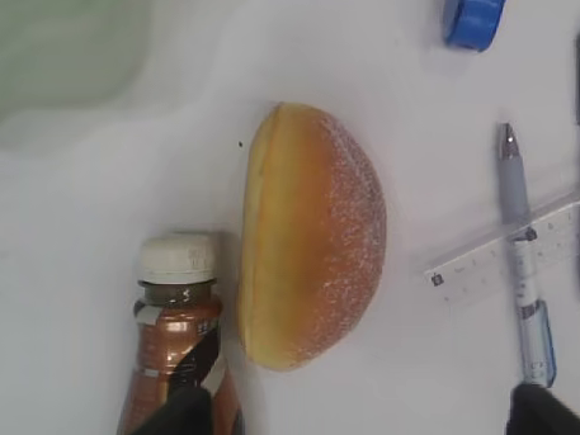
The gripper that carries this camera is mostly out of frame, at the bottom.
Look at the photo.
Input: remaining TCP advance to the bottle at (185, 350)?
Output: 13.2 centimetres
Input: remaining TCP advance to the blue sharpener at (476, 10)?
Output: 18.1 centimetres
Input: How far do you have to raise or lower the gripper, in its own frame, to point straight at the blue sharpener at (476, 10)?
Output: up by 7.9 centimetres
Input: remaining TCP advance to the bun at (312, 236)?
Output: 13.0 centimetres
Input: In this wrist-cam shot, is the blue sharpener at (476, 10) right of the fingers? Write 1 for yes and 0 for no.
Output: 1
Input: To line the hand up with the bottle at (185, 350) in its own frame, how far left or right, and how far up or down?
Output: left by 7.3 centimetres / down by 5.5 centimetres
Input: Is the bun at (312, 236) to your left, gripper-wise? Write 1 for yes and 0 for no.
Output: 1
